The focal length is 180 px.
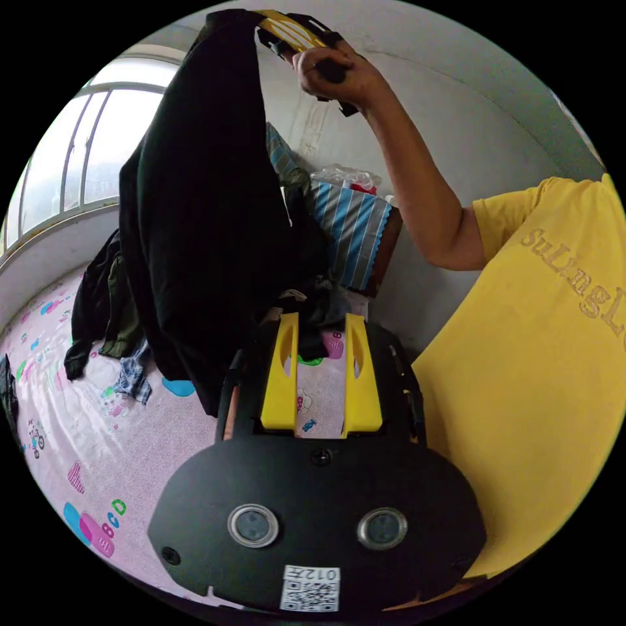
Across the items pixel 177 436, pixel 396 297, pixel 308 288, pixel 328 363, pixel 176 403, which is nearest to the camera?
pixel 177 436

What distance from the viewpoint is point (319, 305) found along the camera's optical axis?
35.45 inches

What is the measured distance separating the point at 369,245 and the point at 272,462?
51.67 inches

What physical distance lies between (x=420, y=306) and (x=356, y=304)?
123.0 centimetres

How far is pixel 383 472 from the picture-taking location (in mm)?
42

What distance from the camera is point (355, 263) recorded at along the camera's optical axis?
49.80 inches

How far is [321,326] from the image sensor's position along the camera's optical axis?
888mm

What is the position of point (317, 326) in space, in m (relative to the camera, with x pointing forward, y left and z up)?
(0.862, -0.013, -0.039)

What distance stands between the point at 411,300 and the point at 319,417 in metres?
1.856

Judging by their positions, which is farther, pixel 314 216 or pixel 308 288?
pixel 314 216

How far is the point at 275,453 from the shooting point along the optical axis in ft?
0.155

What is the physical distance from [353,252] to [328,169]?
0.643 m

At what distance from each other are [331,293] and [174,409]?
2.942ft

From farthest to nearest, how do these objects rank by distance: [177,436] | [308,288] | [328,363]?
1. [308,288]
2. [328,363]
3. [177,436]

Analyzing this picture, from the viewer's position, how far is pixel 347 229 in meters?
1.156

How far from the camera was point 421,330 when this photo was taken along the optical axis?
208.1cm

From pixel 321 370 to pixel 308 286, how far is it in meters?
0.447

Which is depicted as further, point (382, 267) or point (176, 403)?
point (382, 267)

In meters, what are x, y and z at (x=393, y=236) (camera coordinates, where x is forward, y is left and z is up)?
(1.090, -0.529, 0.546)

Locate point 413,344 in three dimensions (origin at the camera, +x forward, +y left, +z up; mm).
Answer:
(2220, -1312, -352)

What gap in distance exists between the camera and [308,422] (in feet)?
1.715

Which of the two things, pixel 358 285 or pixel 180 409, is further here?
pixel 358 285

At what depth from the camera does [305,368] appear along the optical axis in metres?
0.704
